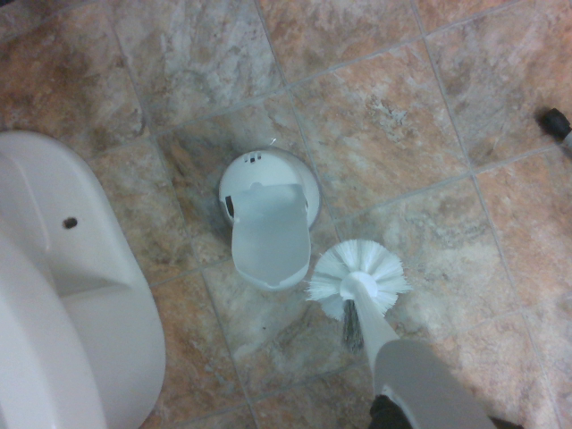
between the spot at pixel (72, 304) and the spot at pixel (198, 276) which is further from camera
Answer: spot at pixel (198, 276)
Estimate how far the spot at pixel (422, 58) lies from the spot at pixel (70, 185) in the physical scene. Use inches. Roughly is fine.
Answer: 20
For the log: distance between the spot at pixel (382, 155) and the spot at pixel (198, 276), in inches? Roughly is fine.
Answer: 12
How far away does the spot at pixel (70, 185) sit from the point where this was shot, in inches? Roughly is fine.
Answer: 29
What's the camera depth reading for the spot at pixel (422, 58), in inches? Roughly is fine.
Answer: 29
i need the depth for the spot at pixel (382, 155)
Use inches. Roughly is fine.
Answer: 30
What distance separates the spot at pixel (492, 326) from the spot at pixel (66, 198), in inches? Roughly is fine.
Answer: 24
